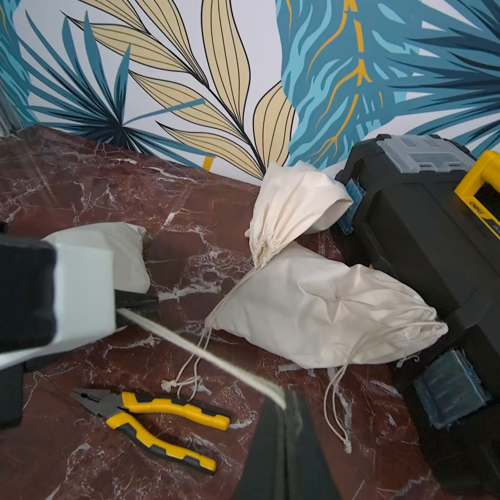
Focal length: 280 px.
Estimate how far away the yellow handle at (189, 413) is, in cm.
31.1
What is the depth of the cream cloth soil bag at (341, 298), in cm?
32.6
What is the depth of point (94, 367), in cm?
34.6
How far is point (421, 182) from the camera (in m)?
0.36
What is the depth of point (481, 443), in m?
0.23
